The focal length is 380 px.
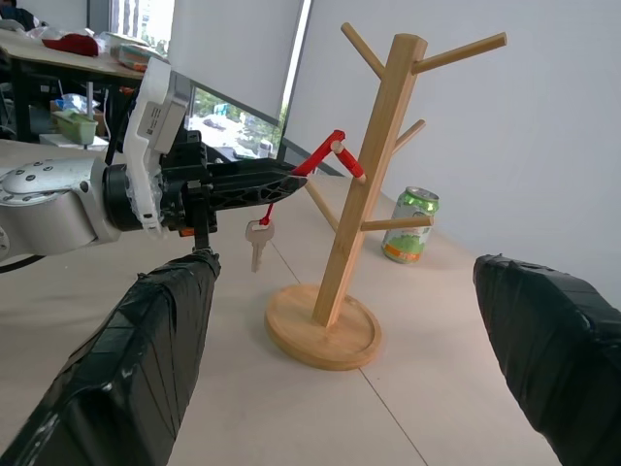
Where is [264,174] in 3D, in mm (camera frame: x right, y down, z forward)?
(-30, -44, 277)

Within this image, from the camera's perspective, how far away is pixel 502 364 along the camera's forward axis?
8.7cm

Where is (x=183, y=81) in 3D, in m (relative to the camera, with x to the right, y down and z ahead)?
(-0.078, -0.098, 0.242)

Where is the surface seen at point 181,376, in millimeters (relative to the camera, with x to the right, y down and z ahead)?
(-25, 29, 77)

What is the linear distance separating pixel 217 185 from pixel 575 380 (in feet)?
0.79

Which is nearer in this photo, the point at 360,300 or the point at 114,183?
the point at 114,183

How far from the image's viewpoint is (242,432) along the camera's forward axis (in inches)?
10.52

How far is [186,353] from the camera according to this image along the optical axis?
0.08 metres

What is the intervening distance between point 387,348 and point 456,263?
296mm

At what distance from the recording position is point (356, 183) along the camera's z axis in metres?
0.33

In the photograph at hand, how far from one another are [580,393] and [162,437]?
0.07 meters

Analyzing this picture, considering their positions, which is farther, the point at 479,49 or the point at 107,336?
the point at 479,49

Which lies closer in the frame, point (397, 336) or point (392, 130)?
point (392, 130)

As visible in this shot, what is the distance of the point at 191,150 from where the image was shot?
0.27 m

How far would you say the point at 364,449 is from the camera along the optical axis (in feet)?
0.91

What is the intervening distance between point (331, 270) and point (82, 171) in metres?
0.22

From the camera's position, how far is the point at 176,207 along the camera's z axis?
10.21 inches

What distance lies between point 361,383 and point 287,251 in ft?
0.75

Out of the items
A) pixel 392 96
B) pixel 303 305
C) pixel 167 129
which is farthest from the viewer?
pixel 303 305

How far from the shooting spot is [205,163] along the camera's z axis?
0.27m

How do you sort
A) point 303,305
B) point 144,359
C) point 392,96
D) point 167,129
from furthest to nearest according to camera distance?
point 303,305
point 392,96
point 167,129
point 144,359

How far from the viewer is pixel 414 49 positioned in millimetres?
289

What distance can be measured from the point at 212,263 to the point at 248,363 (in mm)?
251
